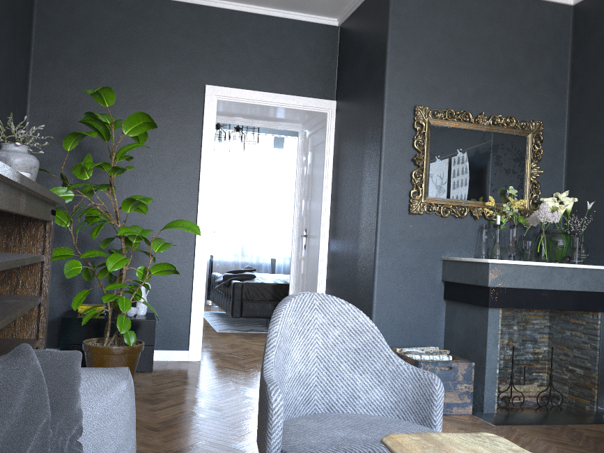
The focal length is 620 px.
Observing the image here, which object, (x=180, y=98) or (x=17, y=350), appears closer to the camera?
(x=17, y=350)

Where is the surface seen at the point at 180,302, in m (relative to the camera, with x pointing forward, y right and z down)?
(5.05, -1.00, 0.63)

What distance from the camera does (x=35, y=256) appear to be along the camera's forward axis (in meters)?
3.12

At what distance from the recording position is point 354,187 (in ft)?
15.8

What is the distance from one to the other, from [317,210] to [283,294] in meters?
1.65

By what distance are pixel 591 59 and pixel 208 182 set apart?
10.0 ft

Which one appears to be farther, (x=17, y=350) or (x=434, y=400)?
(x=434, y=400)

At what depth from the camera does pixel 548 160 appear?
468cm

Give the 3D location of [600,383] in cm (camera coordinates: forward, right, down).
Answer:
(410, 198, 104)

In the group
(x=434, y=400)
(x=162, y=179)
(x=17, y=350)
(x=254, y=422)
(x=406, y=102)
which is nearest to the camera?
(x=17, y=350)

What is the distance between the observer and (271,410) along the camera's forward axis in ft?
5.59

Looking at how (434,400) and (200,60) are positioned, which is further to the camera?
(200,60)

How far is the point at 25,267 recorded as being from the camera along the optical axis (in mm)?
3463

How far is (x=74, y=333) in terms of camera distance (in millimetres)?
4340

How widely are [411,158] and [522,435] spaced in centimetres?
195

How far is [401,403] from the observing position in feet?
6.88

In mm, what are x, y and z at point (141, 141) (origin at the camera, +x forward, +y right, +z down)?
(4190, -1088, -574)

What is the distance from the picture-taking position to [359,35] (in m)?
4.93

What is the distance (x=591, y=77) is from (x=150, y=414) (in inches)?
149

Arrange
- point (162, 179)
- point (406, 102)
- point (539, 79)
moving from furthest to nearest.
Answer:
point (162, 179)
point (539, 79)
point (406, 102)

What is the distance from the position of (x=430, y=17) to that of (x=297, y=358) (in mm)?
3211

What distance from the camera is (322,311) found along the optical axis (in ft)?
7.08

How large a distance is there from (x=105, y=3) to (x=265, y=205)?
521 centimetres
